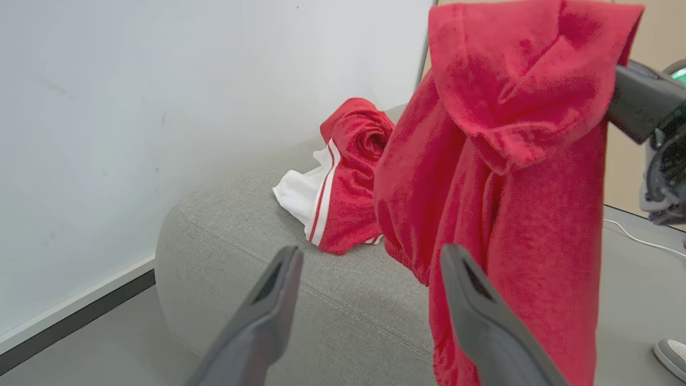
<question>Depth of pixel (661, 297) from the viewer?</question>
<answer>0.921 meters</answer>
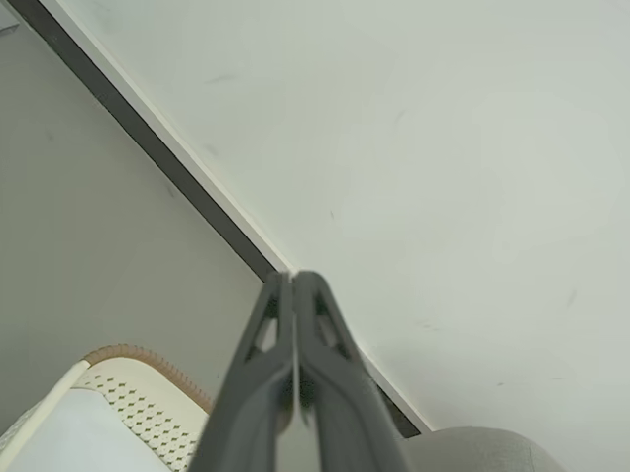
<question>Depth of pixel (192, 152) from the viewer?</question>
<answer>0.804 meters</answer>
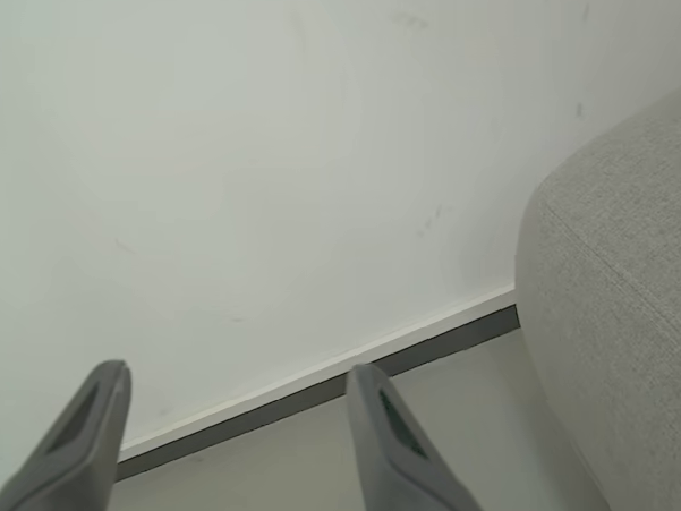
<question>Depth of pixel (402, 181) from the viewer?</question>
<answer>0.717 meters</answer>
